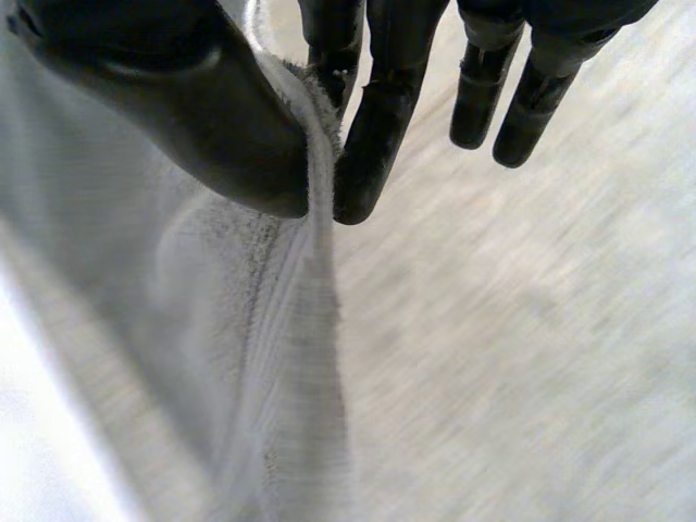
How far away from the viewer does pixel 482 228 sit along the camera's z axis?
1.879ft

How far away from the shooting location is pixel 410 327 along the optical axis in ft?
1.822

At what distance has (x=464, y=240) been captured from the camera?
0.573 metres

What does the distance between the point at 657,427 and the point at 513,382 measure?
15.6 cm

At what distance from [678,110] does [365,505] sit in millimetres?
640

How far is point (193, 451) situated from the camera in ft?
1.834

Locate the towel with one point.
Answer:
(250, 326)

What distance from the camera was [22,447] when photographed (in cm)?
49.0

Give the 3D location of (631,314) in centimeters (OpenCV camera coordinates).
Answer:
(34.4, 6.9, 51.0)

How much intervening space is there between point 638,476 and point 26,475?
0.672 m

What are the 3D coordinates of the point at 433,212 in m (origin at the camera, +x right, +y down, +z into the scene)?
(0.123, -0.062, 0.592)

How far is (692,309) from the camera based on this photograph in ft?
1.635

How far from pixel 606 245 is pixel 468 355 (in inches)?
8.77

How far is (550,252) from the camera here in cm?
54.7

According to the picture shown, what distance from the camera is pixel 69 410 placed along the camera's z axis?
0.587 m
